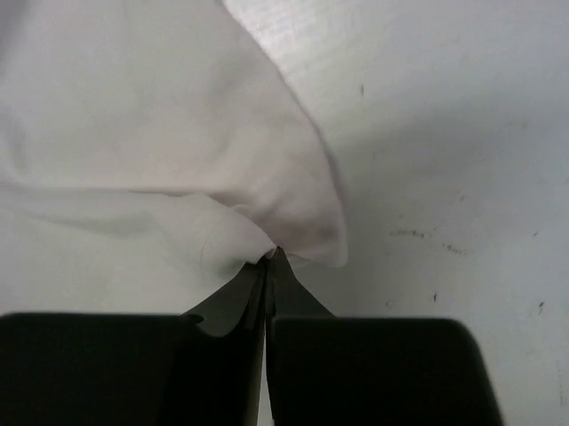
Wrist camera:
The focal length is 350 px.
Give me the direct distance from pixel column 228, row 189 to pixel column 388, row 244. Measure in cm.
8cm
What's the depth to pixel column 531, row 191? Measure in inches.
6in
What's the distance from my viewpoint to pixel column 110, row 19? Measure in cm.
13cm
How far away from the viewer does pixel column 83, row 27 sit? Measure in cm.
13cm
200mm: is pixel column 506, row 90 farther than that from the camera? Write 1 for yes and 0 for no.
0
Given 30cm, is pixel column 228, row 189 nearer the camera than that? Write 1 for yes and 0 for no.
1
